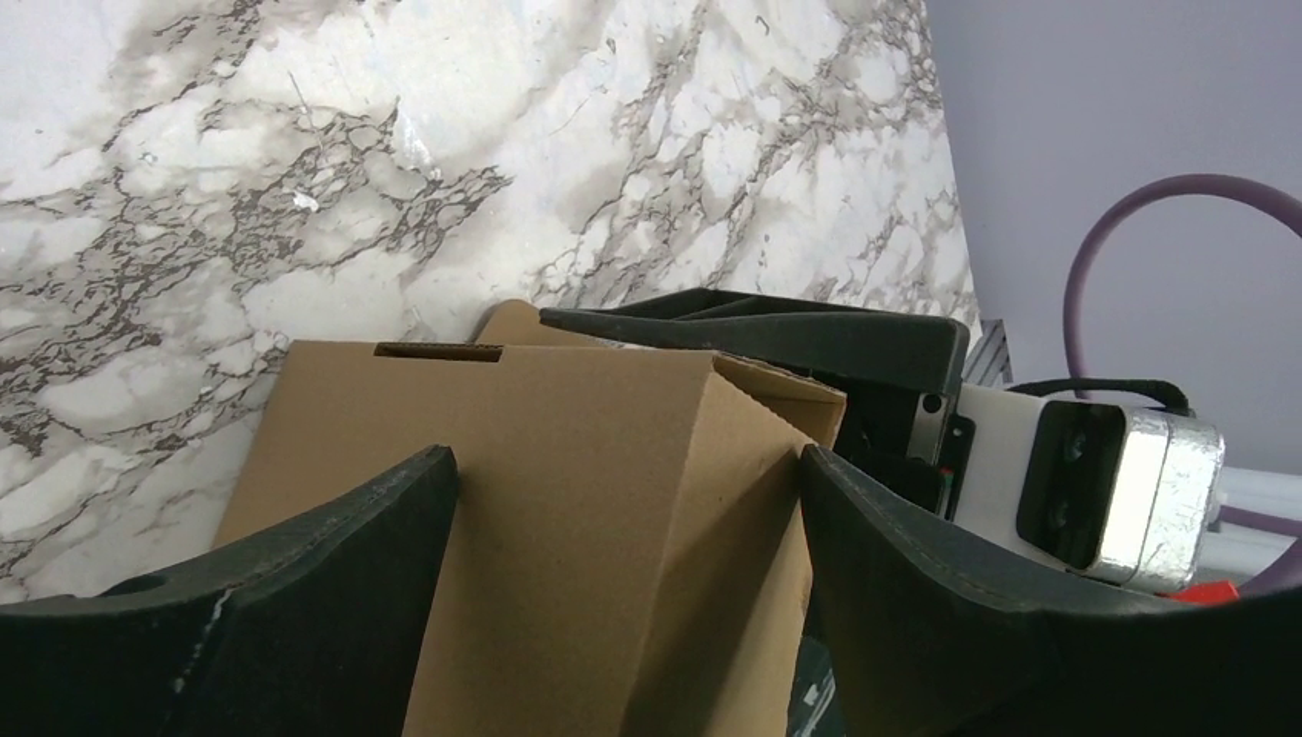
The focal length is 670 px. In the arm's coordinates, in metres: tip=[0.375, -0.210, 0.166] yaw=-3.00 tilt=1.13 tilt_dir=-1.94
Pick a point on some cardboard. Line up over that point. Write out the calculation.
Cardboard: at (616, 618)
Going straight down, the gripper lands at: (624, 460)
Gap right in the image ≈ -0.026 m
Gap up in the image ≈ -0.024 m
Image right, in the arm's axes = (cos(yaw), sin(yaw)) = (cos(-3.00), sin(-3.00)) = (-0.990, -0.141)
Image up, in the arm's axes = (-sin(yaw), cos(yaw)) = (0.141, -0.990)
Move = gap right × image right + gap up × image up = -0.026 × (-0.990, -0.141) + (-0.024) × (0.141, -0.990) = (0.022, 0.027) m
Target = tip + move = (0.375, -0.210) + (0.022, 0.027) = (0.397, -0.183) m
Length of the move = √(0.022² + 0.027²) = 0.035 m
Lined up before moving (within 0.02 m)? 0.035 ≥ 0.02, so no
